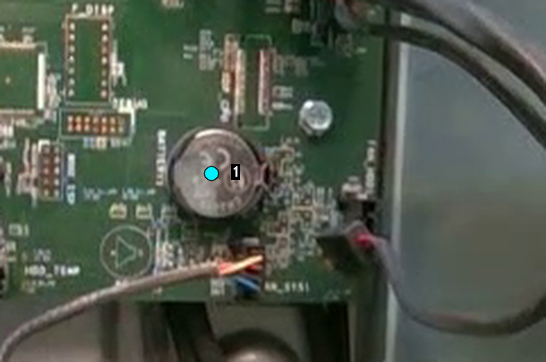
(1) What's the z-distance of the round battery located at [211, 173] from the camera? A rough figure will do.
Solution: 21 cm
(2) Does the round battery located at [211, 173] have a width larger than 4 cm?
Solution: no
